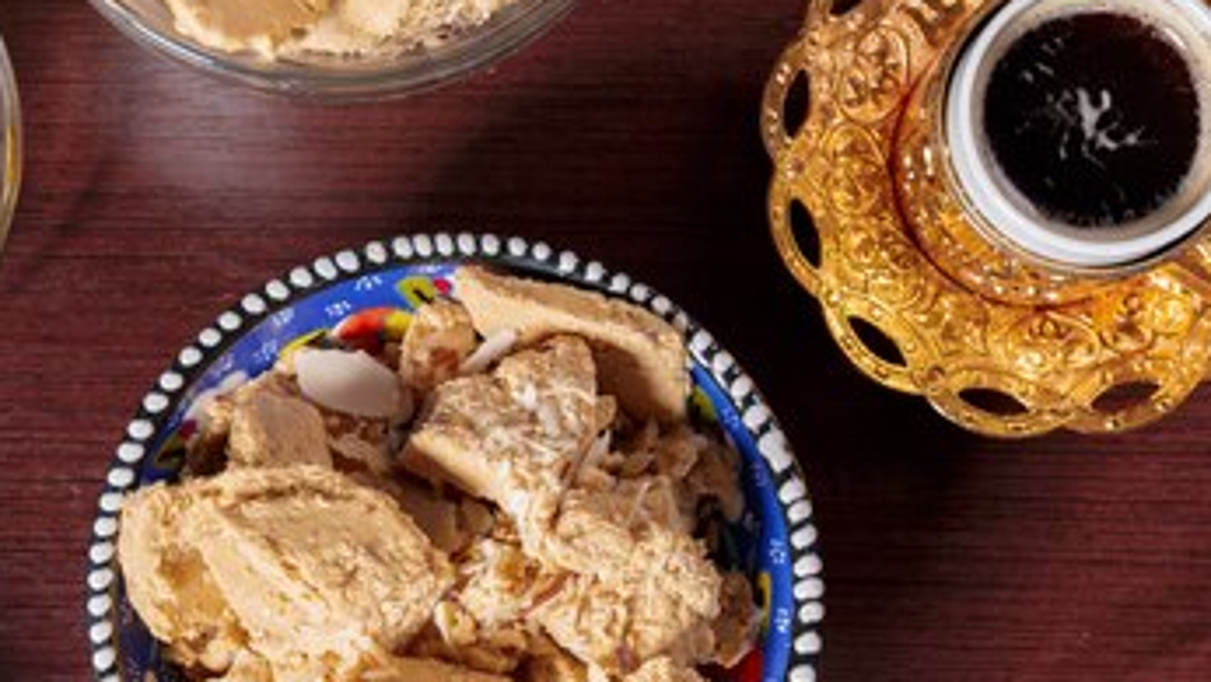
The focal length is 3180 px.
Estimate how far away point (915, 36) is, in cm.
61.5
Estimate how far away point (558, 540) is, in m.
0.593
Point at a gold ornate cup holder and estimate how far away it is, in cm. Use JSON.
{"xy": [946, 257], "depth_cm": 60.6}
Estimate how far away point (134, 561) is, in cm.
61.0
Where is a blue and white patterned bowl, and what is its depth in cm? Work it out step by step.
Pixel: (740, 543)
Opposite edges: (89, 620), (817, 592)
Span in pixels = √((817 - 89)² + (620 - 592)²) = 729 px
Actual span ≈ 14.2 cm
Distance = focal length × actual span / span in pixels = 3180 × 14.2 / 729 = 61.9 cm
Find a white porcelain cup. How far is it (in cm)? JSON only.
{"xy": [1209, 89], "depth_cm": 58.6}
